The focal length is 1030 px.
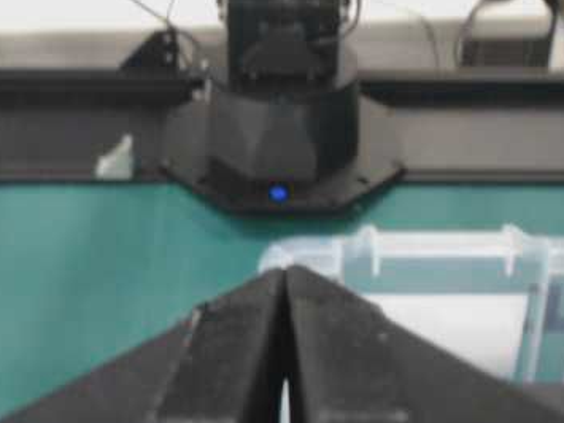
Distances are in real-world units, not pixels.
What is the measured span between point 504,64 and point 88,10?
0.430 meters

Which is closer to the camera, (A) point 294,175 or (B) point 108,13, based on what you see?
(A) point 294,175

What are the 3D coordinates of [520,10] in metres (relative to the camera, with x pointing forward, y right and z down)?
(1.062, 0.243, -0.205)

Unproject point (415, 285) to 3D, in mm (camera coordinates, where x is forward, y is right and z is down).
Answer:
(549, 71, 39)

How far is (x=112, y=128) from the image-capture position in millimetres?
854

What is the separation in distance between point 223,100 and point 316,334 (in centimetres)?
63.9

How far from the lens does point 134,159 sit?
815mm

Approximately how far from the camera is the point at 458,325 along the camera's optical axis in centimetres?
56.2

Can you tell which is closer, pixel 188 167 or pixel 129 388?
pixel 129 388

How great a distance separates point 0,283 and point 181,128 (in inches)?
7.72

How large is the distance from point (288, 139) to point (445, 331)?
0.229m

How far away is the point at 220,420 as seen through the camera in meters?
0.093

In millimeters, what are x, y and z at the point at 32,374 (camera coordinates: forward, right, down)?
(651, -158, 103)

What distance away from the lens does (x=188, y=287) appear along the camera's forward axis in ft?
2.339

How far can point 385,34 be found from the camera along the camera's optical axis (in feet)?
3.461

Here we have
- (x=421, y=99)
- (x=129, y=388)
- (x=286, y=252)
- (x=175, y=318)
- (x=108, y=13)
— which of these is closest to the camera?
(x=129, y=388)

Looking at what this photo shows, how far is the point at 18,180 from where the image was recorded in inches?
31.35

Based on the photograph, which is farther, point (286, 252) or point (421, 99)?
point (421, 99)

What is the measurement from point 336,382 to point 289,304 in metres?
0.036

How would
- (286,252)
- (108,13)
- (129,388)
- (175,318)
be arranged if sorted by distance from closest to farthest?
1. (129,388)
2. (286,252)
3. (175,318)
4. (108,13)

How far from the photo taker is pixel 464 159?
2.682 feet

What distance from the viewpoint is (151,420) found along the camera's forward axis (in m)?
0.093

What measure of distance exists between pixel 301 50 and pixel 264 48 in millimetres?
26
